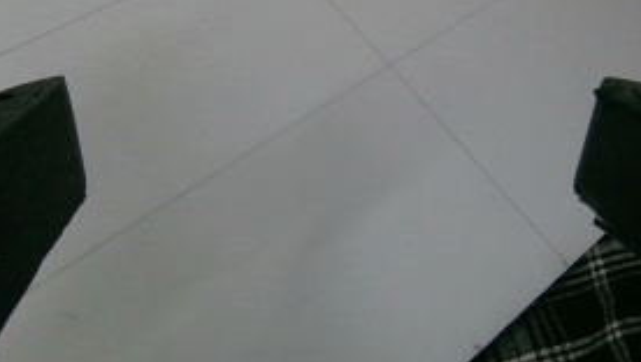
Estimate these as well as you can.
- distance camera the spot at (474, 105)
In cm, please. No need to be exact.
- The camera is 22 cm from the spot at (474, 105).
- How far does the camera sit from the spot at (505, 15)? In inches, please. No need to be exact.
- I'd say 10 in.
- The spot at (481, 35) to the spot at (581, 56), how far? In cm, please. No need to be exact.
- Roughly 5 cm.
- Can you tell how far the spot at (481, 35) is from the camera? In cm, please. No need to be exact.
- 24 cm from the camera.
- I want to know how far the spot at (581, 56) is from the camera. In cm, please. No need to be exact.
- The depth is 24 cm.
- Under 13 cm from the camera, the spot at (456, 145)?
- no
